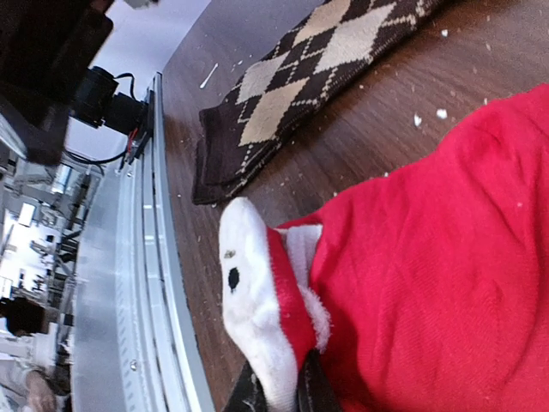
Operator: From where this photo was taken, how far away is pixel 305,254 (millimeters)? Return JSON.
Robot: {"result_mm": 96}
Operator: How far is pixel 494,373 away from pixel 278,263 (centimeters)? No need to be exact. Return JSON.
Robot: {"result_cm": 7}
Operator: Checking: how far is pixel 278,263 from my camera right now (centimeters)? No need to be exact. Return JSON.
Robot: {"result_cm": 9}
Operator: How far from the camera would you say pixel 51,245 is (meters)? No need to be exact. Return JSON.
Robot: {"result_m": 2.86}
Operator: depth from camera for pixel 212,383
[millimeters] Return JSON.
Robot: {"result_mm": 129}
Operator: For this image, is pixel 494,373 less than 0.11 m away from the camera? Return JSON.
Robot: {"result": true}
